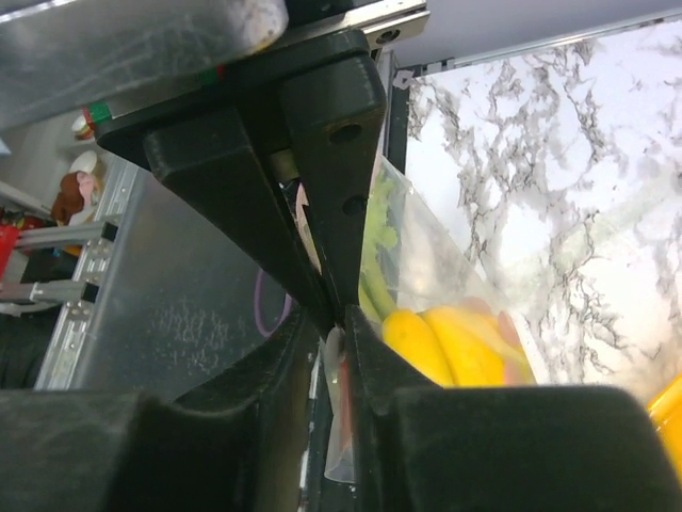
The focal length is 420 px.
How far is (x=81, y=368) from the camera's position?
0.67m

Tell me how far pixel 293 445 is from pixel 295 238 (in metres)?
0.06

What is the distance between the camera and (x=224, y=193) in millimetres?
99

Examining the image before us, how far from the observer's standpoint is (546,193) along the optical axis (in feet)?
1.57

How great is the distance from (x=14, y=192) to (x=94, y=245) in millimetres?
1311

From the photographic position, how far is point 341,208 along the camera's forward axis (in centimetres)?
12.4

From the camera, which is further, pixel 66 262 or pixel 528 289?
pixel 66 262

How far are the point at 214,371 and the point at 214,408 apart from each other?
1.774 ft

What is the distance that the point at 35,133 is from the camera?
81.74 inches

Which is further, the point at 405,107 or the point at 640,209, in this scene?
the point at 405,107

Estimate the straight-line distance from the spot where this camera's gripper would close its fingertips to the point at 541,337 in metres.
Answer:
0.35

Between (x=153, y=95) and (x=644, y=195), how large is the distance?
50.2cm

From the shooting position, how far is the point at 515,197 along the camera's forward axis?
1.615ft

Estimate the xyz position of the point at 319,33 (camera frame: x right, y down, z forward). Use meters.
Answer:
(-0.005, -0.050, 0.092)

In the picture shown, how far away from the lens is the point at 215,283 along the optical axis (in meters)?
0.62

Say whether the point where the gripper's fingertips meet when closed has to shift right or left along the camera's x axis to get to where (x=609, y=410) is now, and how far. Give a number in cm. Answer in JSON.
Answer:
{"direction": "right", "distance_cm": 2.7}

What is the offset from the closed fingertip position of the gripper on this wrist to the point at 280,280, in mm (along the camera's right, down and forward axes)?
(-14, -13, -13)

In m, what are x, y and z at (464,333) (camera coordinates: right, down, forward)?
(0.080, 0.050, 0.277)

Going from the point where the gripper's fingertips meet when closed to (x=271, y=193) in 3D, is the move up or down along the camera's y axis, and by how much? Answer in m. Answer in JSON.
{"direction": "up", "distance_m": 0.036}

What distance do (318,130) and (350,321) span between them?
57mm

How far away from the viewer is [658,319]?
0.39 metres

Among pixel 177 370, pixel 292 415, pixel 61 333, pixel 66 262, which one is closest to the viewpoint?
pixel 292 415

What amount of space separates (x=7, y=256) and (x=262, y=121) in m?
0.99

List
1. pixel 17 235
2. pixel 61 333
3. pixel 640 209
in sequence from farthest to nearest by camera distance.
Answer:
pixel 17 235 > pixel 61 333 > pixel 640 209

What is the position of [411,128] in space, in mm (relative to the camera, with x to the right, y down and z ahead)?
(96, -183, 591)

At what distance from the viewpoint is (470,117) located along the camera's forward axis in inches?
21.97

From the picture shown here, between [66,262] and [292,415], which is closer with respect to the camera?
[292,415]
